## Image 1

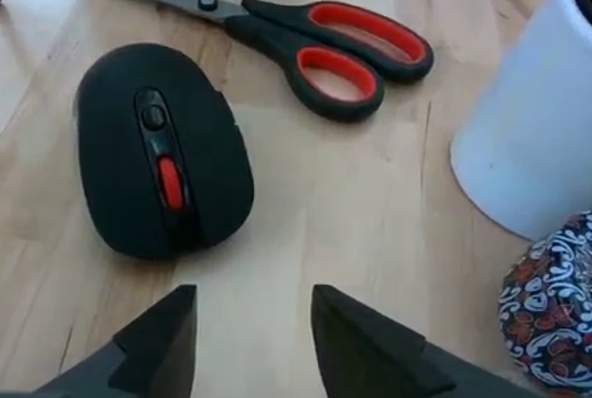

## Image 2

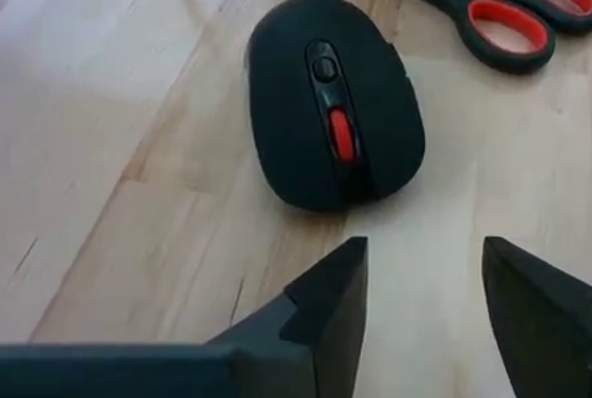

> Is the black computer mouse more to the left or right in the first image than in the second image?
left
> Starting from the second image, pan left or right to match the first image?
right
